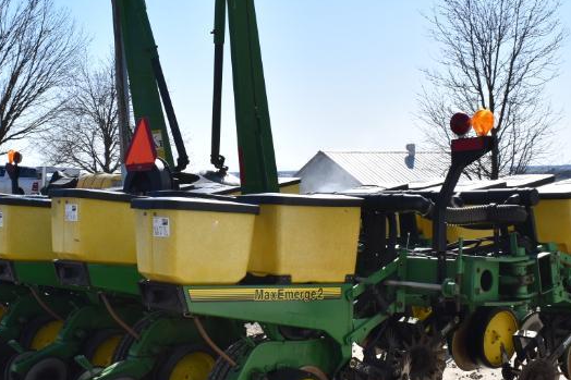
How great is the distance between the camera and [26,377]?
6.11 meters

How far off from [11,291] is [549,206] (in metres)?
4.14

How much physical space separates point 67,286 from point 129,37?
3557 mm

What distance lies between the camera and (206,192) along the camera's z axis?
6.63 m

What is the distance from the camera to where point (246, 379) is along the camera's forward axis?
4.98m

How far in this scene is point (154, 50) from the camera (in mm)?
8722

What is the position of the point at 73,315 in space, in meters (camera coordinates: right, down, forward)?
(-1.46, 0.86, 6.39)

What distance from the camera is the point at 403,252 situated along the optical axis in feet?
19.2

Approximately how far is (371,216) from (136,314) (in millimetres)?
1752

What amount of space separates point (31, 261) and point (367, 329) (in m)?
2.33

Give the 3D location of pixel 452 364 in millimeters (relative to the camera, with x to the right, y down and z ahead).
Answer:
(1488, 1551, 8460)

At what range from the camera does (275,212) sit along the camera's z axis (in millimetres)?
5015

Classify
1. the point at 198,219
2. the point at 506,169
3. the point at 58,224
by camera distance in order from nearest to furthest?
the point at 198,219 < the point at 58,224 < the point at 506,169

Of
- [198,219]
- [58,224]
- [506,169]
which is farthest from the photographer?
[506,169]

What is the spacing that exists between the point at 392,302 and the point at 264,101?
209cm

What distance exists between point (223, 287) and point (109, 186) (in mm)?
4140

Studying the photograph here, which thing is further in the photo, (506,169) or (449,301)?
(506,169)

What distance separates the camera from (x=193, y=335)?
5851 mm

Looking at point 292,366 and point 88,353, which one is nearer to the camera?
point 292,366

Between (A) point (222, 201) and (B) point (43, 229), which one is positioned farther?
(B) point (43, 229)

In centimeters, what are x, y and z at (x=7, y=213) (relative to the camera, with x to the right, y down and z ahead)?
(-187, 16, 619)

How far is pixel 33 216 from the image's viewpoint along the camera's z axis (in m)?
6.24

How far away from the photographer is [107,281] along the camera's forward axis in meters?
5.59
